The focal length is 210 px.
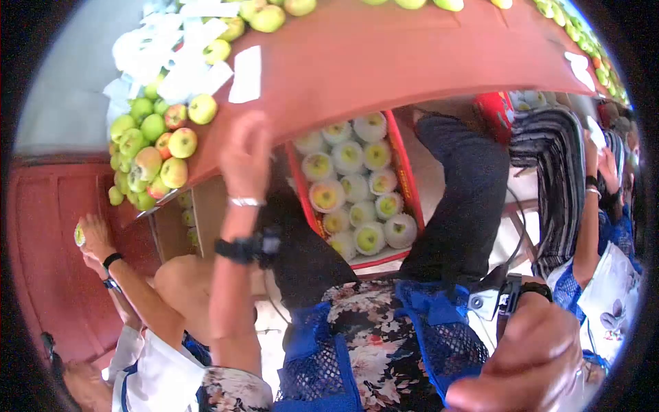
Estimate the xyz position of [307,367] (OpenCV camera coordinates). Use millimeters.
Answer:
(-25, 190, 209)

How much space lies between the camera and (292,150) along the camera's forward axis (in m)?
0.503

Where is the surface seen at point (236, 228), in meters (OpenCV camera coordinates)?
(-0.114, 0.019, 0.248)

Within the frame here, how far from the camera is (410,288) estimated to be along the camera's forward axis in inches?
12.33

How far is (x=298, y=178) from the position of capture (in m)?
0.507

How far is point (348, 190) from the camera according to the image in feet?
1.797

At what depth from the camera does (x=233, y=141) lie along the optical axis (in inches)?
9.24

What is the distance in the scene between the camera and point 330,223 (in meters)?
0.571

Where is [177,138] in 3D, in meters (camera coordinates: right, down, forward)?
(-0.287, -0.143, 0.310)

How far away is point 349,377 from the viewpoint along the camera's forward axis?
0.574ft

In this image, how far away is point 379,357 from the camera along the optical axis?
18.8 cm

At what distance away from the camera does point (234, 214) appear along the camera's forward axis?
245 mm
